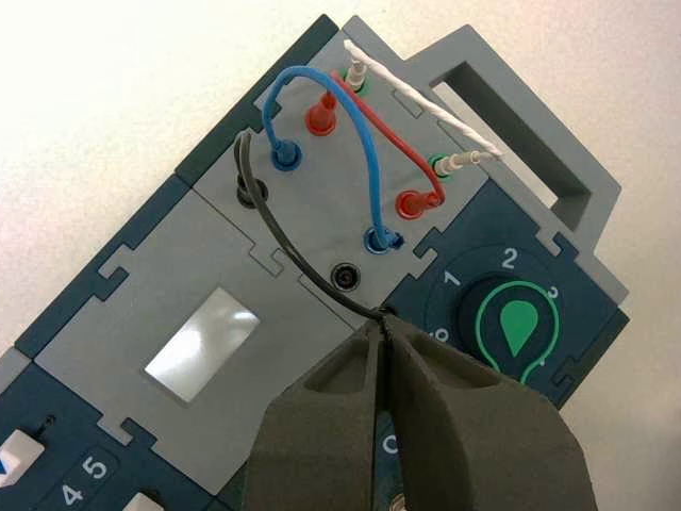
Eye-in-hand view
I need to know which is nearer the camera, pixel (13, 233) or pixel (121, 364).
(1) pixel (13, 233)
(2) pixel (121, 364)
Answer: 2
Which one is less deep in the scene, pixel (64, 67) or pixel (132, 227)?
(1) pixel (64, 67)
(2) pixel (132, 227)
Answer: 2
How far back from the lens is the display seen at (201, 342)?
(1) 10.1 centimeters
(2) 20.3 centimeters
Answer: 2
